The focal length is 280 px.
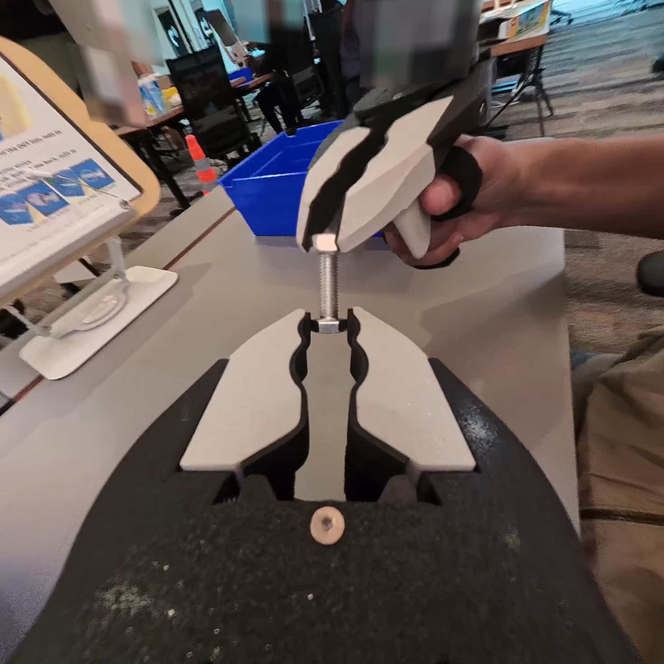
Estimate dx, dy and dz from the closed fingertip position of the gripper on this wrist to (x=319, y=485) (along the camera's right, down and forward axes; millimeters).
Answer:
(-8, 125, 66)

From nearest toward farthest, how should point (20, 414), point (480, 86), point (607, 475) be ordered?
1. point (480, 86)
2. point (607, 475)
3. point (20, 414)

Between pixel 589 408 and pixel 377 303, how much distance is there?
23.0cm

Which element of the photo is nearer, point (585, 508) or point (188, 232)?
point (585, 508)

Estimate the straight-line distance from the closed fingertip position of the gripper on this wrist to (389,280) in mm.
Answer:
216

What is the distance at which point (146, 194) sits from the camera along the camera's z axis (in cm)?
39.6

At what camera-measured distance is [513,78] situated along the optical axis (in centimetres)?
297.6

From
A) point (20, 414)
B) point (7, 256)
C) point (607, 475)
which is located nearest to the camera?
point (607, 475)

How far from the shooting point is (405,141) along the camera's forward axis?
0.12 meters

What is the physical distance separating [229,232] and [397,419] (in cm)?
56.5

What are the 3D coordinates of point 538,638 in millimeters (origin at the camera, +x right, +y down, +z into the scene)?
(28, 42, 38)

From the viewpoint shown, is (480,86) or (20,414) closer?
(480,86)

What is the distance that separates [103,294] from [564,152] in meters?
0.64

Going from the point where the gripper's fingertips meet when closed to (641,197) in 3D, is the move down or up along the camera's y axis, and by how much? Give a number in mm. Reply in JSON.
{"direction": "up", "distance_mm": 96}

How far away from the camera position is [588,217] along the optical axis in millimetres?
233

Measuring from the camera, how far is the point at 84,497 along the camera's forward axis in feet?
0.82

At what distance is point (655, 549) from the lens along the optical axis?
0.20 meters

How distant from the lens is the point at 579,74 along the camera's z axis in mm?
2678

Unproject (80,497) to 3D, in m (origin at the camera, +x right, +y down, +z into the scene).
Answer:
(-0.226, 0.149, 0.251)

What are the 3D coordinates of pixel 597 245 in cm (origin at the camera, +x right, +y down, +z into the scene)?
(120.3, -39.4, 126.1)

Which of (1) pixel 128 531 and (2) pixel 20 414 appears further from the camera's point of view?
(2) pixel 20 414

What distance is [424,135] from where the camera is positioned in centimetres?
12.0

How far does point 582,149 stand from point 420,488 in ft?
0.91

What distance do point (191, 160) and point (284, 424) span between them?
5493mm

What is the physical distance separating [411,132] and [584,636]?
0.527 feet

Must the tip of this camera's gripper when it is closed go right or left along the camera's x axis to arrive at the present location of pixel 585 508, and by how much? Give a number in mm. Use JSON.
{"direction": "right", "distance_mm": 209}

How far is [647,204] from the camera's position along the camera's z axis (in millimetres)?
219
